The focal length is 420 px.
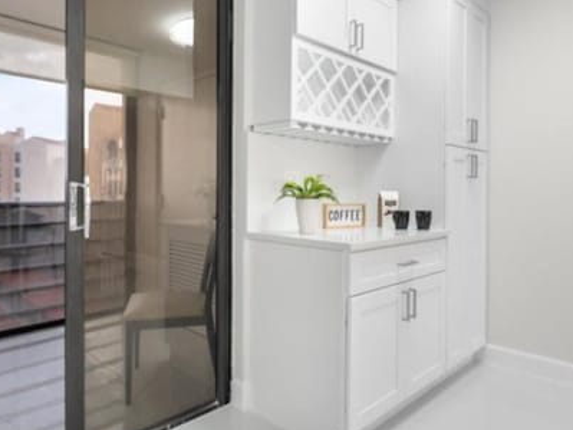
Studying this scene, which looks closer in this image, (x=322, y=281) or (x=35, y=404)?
(x=322, y=281)

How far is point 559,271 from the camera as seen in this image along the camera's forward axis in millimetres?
2649

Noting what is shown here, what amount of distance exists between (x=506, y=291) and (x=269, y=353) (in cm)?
170

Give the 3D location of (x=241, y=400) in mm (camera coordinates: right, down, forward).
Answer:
(-244, 985, 2235)

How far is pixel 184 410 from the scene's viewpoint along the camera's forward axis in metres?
2.13

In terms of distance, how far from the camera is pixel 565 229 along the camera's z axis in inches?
103

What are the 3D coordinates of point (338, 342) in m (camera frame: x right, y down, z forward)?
(0.22, 0.55, 1.84)

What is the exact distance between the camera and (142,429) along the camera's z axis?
6.41ft

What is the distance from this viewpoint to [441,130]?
8.15ft

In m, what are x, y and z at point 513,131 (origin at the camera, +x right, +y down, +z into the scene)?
(1.47, -0.55, 2.79)

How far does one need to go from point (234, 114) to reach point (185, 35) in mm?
465

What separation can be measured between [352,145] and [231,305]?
1353 mm

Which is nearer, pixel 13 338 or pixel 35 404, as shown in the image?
pixel 35 404

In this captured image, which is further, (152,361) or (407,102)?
(407,102)

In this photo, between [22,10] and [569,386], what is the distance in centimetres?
458

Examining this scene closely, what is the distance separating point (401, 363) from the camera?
6.93 feet

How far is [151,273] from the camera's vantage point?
1.95 metres

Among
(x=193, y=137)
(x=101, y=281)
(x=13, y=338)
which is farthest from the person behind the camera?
(x=13, y=338)

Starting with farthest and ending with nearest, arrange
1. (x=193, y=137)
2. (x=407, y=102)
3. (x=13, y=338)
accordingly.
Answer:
1. (x=13, y=338)
2. (x=407, y=102)
3. (x=193, y=137)

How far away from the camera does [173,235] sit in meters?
2.04

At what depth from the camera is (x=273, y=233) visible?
2129 mm

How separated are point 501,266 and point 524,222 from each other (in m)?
0.33

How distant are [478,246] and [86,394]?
2.43 m
